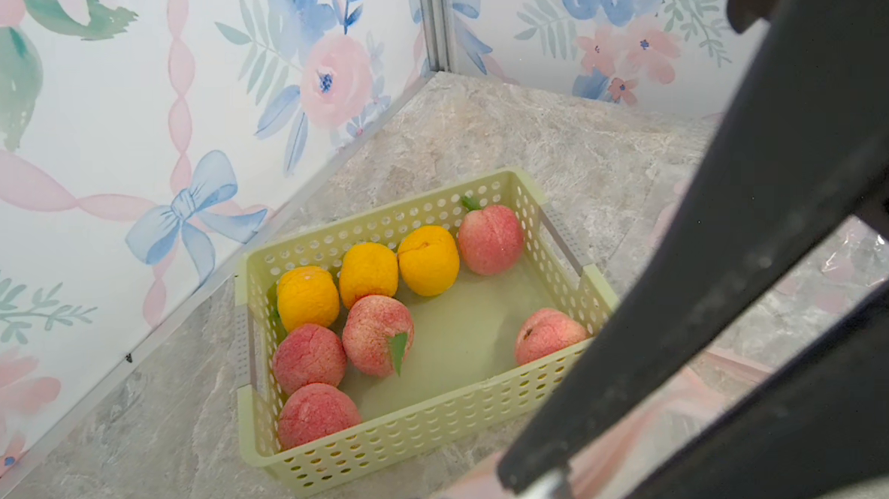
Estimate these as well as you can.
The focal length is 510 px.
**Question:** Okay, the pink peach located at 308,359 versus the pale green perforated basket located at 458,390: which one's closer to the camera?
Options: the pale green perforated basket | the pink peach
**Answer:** the pale green perforated basket

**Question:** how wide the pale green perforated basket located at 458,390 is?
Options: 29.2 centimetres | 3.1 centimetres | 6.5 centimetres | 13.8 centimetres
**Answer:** 29.2 centimetres

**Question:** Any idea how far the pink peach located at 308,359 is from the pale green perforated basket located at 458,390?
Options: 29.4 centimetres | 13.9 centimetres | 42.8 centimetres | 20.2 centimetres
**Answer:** 13.9 centimetres

